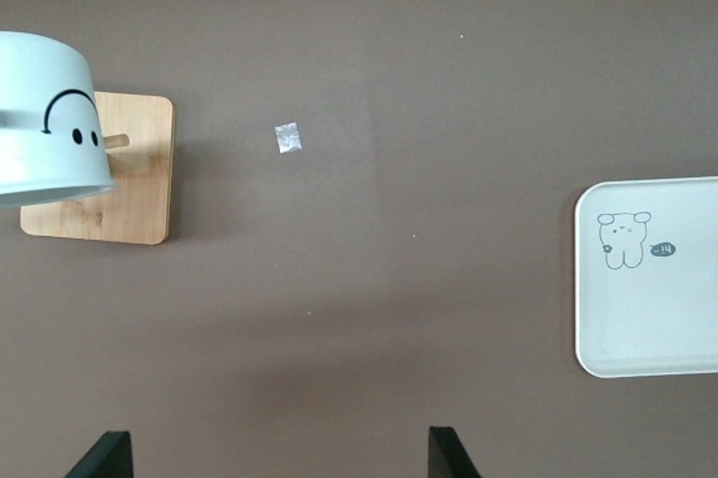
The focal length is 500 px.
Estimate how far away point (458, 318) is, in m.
0.567
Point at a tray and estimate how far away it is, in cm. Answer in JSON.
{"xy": [649, 235], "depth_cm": 55.6}
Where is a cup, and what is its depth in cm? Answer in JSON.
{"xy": [23, 140], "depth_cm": 27.0}
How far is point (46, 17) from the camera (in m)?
0.543
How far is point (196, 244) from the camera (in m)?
0.562
